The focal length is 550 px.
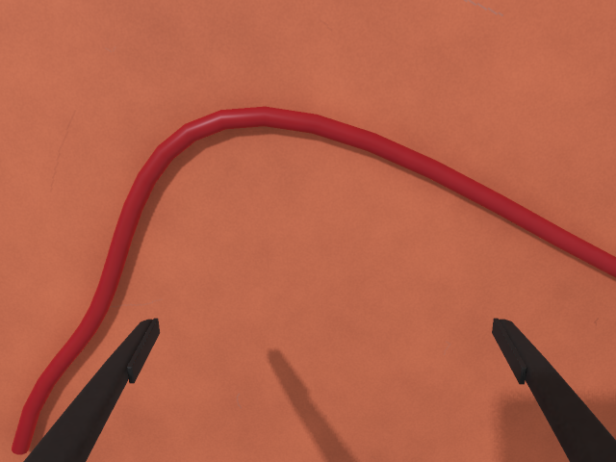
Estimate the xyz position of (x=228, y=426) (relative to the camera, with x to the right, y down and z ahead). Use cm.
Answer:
(-2.9, 7.2, 20.3)

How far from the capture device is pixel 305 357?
19.4 cm

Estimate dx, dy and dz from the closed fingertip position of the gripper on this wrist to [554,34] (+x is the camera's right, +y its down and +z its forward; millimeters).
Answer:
(67, -80, 25)

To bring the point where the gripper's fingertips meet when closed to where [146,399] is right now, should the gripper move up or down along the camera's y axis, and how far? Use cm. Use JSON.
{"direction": "down", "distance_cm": 3.8}

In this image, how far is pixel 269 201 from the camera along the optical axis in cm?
17.6

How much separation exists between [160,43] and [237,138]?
3.5cm

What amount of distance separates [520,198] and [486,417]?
82 mm

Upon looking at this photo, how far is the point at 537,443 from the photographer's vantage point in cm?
20.4

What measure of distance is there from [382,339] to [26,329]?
0.123 meters

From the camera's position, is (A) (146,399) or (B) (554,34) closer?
(B) (554,34)

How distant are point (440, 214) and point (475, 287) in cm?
2.9

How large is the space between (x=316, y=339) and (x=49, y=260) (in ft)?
0.305

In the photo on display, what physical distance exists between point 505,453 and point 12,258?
18.8cm

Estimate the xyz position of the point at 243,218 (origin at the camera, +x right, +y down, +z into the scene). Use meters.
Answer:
(-0.021, -0.004, 0.178)

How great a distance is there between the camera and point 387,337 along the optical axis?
19.1cm

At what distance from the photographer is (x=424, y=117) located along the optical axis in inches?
6.59

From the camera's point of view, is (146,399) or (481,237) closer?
(481,237)

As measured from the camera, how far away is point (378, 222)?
17.8cm

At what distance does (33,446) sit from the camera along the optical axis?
0.679 ft

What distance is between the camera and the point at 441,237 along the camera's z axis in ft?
0.589

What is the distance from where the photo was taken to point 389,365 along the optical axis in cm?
19.5

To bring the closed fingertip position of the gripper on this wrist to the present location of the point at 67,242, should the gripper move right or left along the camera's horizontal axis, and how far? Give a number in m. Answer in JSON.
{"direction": "left", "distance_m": 0.083}

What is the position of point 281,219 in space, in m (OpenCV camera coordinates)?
(-0.009, -0.004, 0.178)

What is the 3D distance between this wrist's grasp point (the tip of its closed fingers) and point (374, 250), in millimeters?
52

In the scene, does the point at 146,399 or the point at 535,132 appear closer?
the point at 535,132
